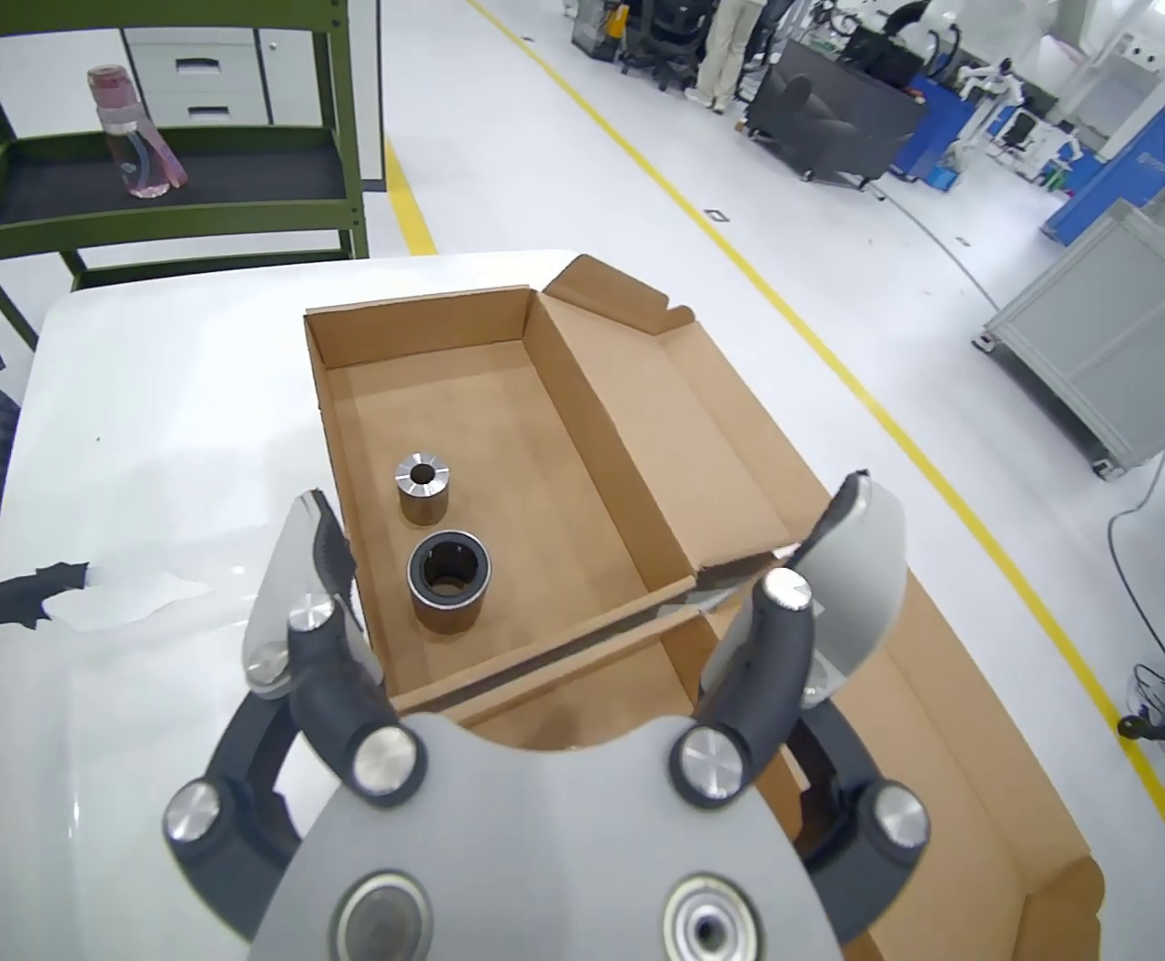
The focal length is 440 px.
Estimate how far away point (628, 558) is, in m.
0.37
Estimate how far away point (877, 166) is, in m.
2.64
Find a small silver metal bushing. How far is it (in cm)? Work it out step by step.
Pixel: (422, 475)
Edges: (422, 452), (422, 525)
Apparent size = 525 - 452 = 73 px
Actual size ≈ 5.8 cm
Distance from the camera = focal length × actual size / apparent size = 440 × 5.8 / 73 = 35.0 cm
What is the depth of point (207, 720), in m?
0.26
